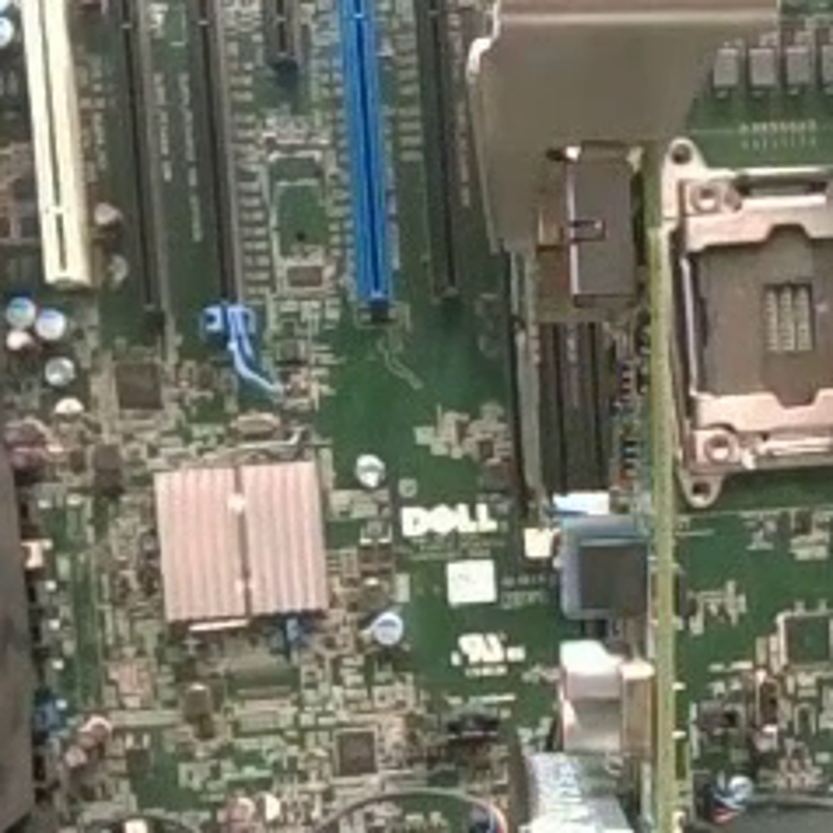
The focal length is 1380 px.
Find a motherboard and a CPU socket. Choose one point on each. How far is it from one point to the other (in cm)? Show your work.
Motherboard: at (334, 442), depth ≈ 38.4 cm
CPU socket: at (792, 260), depth ≈ 38.8 cm
Difference in the image plane ≈ 13.8 cm
Depth difference = 38.8 − 38.4 = 0.4 cm
Straight-line distance = √(difference in the image plane² + depth difference²) = √(13.8² + 0.4²) = 13.8 cm
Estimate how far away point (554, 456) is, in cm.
38.7
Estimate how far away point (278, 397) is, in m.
0.38
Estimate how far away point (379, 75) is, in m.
0.38
